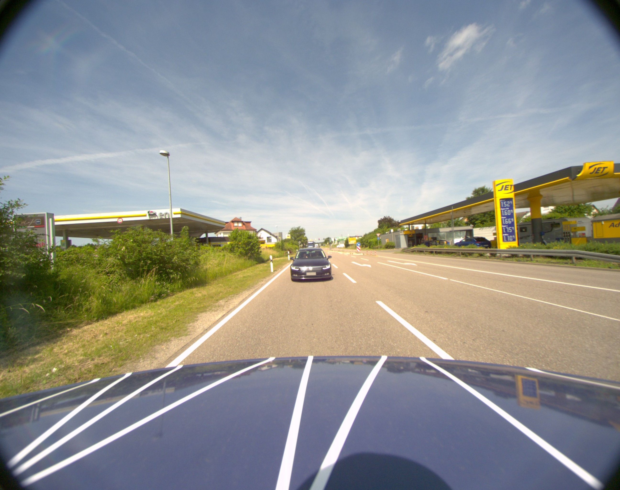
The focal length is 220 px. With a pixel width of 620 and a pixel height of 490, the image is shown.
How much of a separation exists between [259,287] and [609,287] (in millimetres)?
11920

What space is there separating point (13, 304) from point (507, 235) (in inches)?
984

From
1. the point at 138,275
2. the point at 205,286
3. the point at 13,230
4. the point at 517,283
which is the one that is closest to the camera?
the point at 13,230

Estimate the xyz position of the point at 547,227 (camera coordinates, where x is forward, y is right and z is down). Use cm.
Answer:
(2114, 2293, -191)

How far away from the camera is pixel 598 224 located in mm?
15885

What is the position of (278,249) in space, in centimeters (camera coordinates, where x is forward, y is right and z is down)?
(4066, -604, 33)

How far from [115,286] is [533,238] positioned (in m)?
30.8

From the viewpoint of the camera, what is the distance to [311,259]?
1078 centimetres

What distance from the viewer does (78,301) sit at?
541 cm

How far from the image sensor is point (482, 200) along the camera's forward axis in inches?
879

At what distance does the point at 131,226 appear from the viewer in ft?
89.8

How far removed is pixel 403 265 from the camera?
50.5ft

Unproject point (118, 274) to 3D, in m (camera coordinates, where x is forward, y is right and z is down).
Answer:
(7.26, -6.42, 0.91)

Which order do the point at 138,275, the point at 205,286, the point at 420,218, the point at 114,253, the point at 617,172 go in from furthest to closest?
1. the point at 420,218
2. the point at 617,172
3. the point at 205,286
4. the point at 138,275
5. the point at 114,253

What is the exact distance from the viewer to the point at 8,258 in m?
4.43

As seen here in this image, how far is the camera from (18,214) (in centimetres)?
456

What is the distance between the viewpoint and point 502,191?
17.0 metres

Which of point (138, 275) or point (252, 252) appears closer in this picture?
point (138, 275)

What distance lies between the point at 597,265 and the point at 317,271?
13.1 m

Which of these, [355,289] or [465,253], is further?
[465,253]

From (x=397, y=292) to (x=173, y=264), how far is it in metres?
8.21

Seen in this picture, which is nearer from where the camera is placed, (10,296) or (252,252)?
(10,296)

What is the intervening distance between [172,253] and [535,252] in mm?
18523
